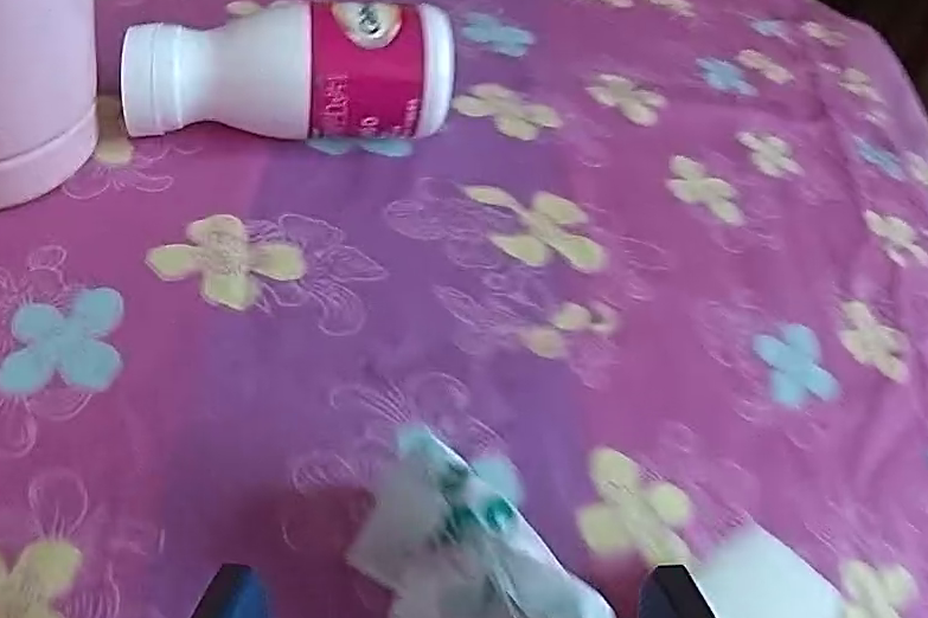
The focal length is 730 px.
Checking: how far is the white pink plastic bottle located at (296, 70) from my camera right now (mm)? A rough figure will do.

212 mm.

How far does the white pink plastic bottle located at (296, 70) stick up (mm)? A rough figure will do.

49 mm.

